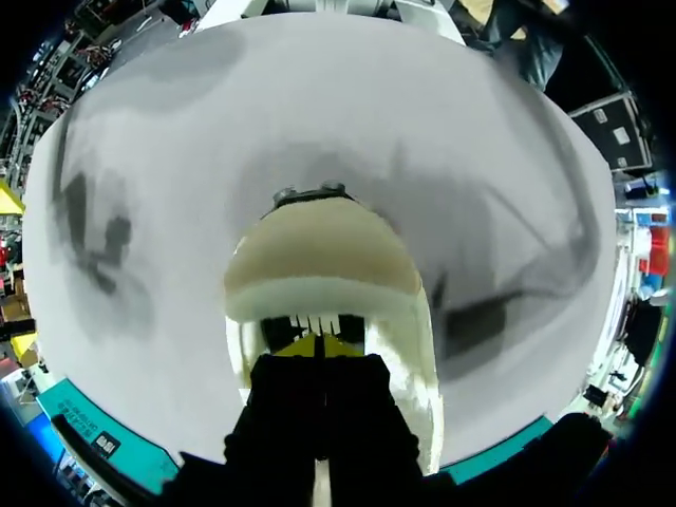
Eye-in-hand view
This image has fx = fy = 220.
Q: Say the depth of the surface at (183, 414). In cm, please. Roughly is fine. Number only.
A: 17
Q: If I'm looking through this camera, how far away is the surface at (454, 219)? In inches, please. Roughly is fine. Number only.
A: 6
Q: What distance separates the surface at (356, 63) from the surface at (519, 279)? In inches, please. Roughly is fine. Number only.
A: 10
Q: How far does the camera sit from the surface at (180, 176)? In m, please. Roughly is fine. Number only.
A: 0.15
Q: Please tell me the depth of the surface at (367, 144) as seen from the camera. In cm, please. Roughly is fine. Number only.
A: 15
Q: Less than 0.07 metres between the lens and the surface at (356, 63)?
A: No.
